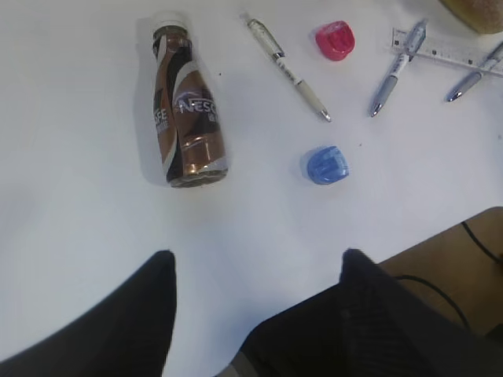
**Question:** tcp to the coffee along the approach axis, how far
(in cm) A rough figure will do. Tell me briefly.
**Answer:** 23 cm in the pointing direction.

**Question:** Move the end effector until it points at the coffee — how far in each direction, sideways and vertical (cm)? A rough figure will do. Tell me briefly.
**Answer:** 6 cm left and 1 cm up, roughly.

